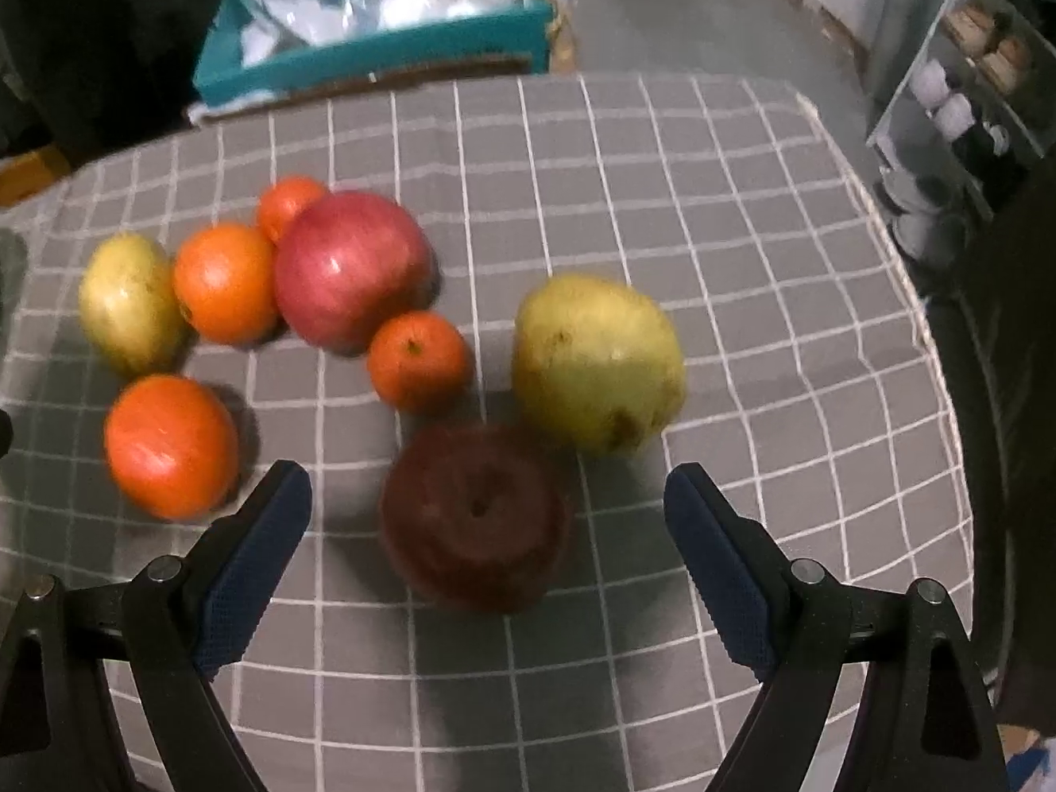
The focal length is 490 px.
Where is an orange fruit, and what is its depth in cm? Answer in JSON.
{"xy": [168, 432], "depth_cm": 17.0}
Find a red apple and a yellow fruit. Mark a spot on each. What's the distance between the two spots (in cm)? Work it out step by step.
Red apple: at (472, 511), depth ≈ 15.5 cm
Yellow fruit: at (600, 374), depth ≈ 16.6 cm
Gap across the image ≈ 6.2 cm
Depth gap = 16.6 - 15.5 = 1.1 cm
Straight-line distance = sqrt(gap across the image^2 + depth gap^2) = sqrt(6.2^2 + 1.1^2) = 6.3 cm
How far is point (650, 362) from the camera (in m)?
0.17
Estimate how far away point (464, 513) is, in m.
0.15
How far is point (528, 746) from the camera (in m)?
0.14
